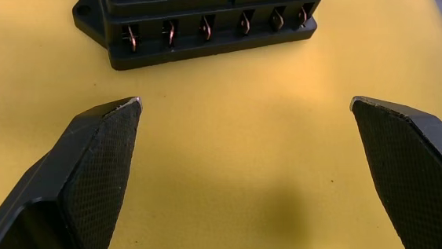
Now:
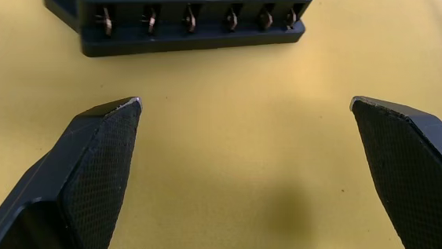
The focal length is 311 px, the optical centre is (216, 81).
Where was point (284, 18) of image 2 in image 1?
[296, 17]
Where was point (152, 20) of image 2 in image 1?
[171, 32]
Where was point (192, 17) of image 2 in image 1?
[208, 27]
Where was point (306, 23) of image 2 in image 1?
[317, 20]
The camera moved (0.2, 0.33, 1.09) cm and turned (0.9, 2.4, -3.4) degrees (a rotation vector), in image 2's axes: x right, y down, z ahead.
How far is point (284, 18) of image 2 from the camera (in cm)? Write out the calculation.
Same point in image 1: (296, 17)
Lens distortion: small
Without the rotation = (296, 17) rotated by (-0.9, -2.4, 3.4) degrees = (285, 27)
Shift in y = 27 - 18 = 9 px, too small to triangulate
Estimated depth ≈ 14.3 cm
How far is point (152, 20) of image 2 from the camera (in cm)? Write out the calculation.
Same point in image 1: (171, 32)
Lens distortion: small
Without the rotation = (171, 32) rotated by (-0.9, -2.4, 3.4) degrees = (161, 34)
Shift in y = 34 - 20 = 14 px
Pixels from centre = 34 - 81 = -47 px
Depth = (focal length × move down - pixels from centre × move ahead) / shift = (311 × 0.33 - (-47) × 1.09) / 14 = (102.63 - (-51.23)) / 14 = 153.86 / 14 = 11.0 cm
